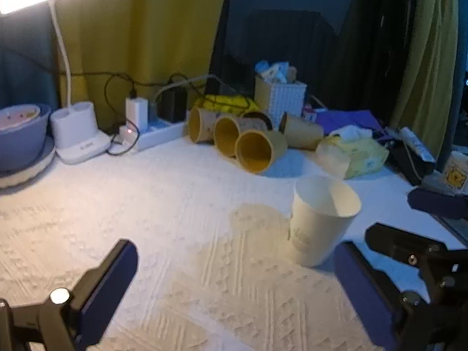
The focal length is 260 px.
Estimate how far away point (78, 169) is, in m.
0.371
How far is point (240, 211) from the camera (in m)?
0.338
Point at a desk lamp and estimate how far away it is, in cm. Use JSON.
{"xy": [79, 140], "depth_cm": 41.2}
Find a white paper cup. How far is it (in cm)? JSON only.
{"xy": [320, 225], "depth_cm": 22.3}
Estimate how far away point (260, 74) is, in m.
0.569
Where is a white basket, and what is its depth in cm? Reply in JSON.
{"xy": [276, 99], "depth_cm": 56.5}
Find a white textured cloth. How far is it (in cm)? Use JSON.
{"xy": [220, 329], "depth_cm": 19.1}
